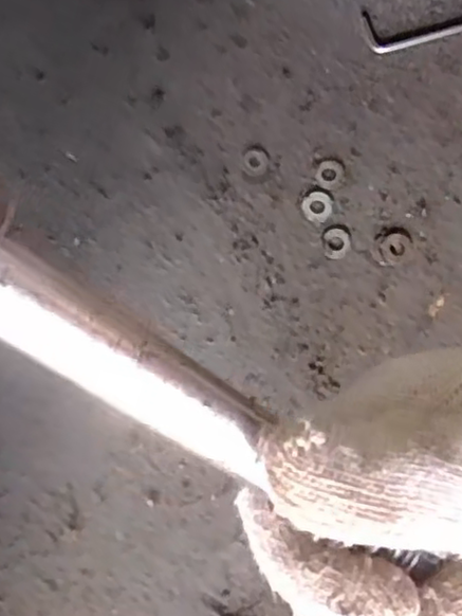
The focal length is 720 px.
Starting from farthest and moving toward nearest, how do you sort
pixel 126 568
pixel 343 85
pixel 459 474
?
pixel 343 85
pixel 126 568
pixel 459 474

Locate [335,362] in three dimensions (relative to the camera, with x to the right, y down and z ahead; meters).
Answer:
(0.079, 0.040, 0.535)

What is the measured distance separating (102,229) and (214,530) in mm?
246

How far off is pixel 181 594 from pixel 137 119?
36.6 cm

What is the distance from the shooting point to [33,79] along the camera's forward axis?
641 mm

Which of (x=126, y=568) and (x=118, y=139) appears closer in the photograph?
(x=126, y=568)

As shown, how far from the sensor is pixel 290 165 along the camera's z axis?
57.6 centimetres

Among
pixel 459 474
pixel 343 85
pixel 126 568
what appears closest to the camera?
pixel 459 474

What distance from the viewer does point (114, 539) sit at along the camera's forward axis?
0.53 metres

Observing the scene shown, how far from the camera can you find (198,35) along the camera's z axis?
24.37 inches

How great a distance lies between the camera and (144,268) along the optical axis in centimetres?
57.9

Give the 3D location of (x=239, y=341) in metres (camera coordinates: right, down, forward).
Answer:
(0.008, 0.024, 0.551)

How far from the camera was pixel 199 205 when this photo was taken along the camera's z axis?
22.86 inches

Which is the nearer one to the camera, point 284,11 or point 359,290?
point 359,290

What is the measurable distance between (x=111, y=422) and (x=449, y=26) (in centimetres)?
42.1

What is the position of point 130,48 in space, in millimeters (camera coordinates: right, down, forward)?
(-84, -223, 627)

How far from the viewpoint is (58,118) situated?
627 mm

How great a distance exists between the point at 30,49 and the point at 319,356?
368 mm

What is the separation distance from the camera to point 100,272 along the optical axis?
0.59 meters

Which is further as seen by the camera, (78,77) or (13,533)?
(78,77)

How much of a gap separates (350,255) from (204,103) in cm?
18.1

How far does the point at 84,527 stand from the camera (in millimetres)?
534

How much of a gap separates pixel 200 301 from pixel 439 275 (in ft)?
0.61
